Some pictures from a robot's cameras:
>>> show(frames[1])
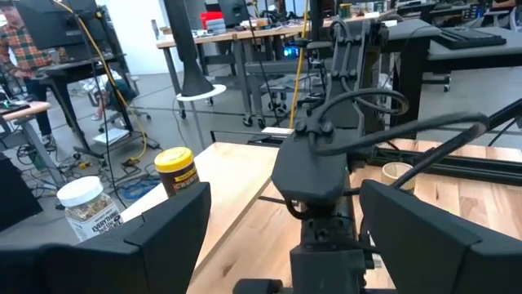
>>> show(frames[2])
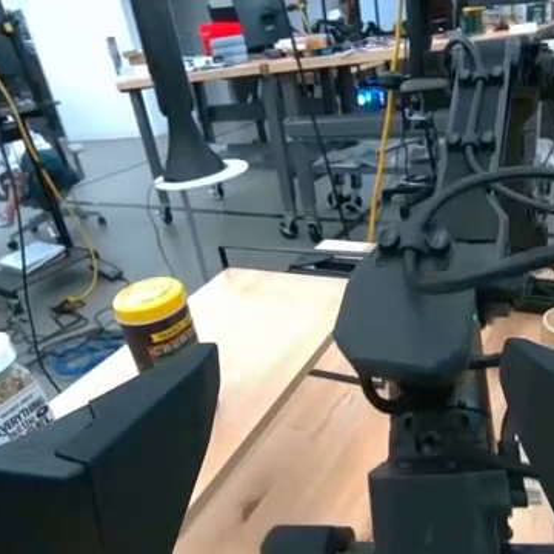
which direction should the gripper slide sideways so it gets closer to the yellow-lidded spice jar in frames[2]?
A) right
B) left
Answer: B
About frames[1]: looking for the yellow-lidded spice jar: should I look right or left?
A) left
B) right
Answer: A
